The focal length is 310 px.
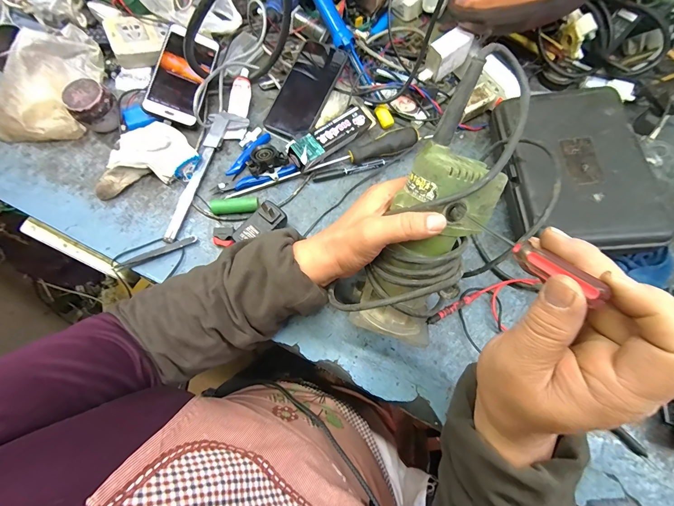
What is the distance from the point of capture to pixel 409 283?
293 mm

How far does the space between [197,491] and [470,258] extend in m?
0.384

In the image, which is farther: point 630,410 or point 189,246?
point 189,246

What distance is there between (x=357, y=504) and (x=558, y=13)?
24.58 inches

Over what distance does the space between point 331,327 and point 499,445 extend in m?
0.210

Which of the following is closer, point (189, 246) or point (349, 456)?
point (349, 456)

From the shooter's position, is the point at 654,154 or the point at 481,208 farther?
the point at 654,154

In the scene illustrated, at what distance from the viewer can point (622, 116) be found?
1.319ft

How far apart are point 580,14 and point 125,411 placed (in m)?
0.802

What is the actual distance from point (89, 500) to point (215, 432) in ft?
0.341

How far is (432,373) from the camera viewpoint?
0.371m

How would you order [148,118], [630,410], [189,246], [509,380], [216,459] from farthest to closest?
1. [148,118]
2. [189,246]
3. [216,459]
4. [509,380]
5. [630,410]

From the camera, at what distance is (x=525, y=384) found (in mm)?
177

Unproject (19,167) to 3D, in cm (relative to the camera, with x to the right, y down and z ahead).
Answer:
(-47.1, -12.7, 45.3)

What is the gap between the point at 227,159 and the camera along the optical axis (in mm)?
468

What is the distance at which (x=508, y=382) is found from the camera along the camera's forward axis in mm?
185

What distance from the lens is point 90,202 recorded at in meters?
0.437

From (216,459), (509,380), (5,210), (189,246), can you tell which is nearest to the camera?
(509,380)

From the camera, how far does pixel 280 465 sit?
0.885 feet

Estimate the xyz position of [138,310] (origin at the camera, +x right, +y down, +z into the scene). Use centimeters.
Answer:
(-20.4, 5.9, 31.4)

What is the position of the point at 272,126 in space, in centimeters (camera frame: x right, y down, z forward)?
(-10.2, -19.9, 48.4)

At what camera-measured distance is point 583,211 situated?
1.215 feet

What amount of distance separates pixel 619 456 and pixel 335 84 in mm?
611
